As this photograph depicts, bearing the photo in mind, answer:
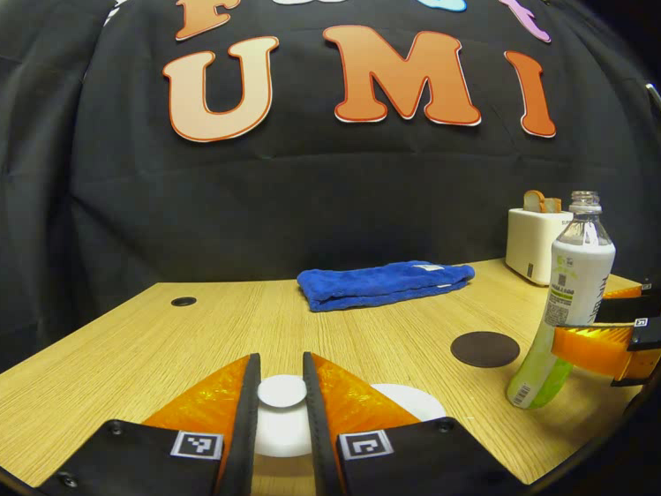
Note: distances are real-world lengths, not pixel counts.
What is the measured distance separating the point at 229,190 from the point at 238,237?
136 millimetres

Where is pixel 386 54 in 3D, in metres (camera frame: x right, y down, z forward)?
(0.176, -0.549, 0.553)

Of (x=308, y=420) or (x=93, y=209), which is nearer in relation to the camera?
(x=308, y=420)

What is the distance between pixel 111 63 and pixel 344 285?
1.021m

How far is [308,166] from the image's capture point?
24.80 inches

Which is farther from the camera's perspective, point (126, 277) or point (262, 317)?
point (126, 277)

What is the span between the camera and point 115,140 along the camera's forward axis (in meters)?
0.567

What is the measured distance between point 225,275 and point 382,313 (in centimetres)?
41.8

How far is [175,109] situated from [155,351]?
0.675 metres

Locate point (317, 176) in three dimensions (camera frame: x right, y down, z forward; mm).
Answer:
(-27, -189, 636)

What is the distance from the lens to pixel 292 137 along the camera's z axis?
2.008 feet

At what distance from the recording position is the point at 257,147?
0.616m

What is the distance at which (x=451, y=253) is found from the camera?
69.5cm

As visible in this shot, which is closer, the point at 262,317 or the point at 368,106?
the point at 262,317

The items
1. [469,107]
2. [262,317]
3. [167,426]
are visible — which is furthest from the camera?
[469,107]

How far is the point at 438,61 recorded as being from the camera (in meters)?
0.548

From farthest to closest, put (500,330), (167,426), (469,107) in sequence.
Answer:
1. (469,107)
2. (500,330)
3. (167,426)

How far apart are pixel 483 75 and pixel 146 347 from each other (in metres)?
1.022

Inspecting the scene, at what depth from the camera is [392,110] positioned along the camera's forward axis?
59.5 cm

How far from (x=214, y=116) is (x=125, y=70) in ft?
1.318

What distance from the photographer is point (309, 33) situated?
0.548 meters

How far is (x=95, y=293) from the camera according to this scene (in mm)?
629

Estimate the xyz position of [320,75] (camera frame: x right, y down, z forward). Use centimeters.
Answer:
(-0.2, -47.9, 57.7)
